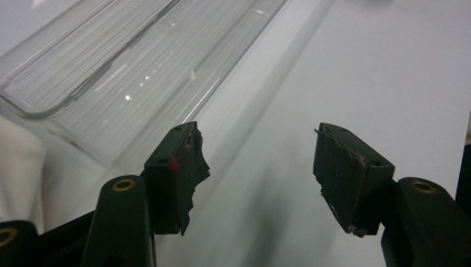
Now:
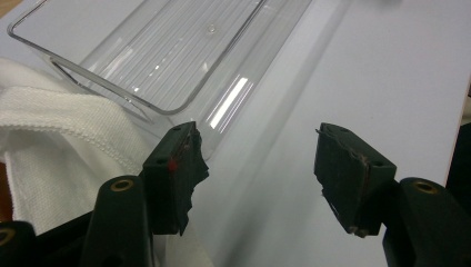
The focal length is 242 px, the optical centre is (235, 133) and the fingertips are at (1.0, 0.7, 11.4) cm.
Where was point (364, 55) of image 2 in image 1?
[350, 58]
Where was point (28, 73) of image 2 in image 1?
out of view
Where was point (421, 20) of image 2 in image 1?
[414, 21]
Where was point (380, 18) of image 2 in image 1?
[367, 18]
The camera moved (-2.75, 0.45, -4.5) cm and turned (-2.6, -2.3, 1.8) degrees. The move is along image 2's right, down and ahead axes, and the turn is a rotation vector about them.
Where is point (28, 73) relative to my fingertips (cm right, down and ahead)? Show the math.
In image 1: out of view, so can't triangulate
Depth ≈ 16.9 cm
Right of the camera ≈ -14.7 cm
Down from the camera ≈ -4.2 cm
From the fingertips = (right, down, depth) - fingertips = (-14.7, -4.2, 16.9) - (1.0, 0.7, 11.4) = (-15.7, -4.9, 5.5) cm
Between the fingers? no
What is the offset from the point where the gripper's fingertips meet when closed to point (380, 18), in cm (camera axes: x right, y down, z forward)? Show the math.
In image 1: (367, 18)
Lens distortion: small
With the camera's turn undone = (367, 18) rotated by (2.6, 2.3, -1.8) degrees = (379, -3)
Parallax in y = -3 - 18 = -21 px
Pixels from centre = -3 - 133 = -136 px
Depth = (focal length × move down - pixels from centre × move ahead) / parallax = (242 × 0.45 - (-136) × (-4.5)) / (-21) = (108.9 - 612) / (-21) = -503.1 / (-21) = 24.0 cm
Right of the camera ≈ 14.5 cm
Down from the camera ≈ -11.6 cm
From the fingertips = (right, down, depth) - fingertips = (14.5, -11.6, 24.0) - (1.0, 0.7, 11.4) = (13.5, -12.3, 12.6) cm
Between the fingers? no
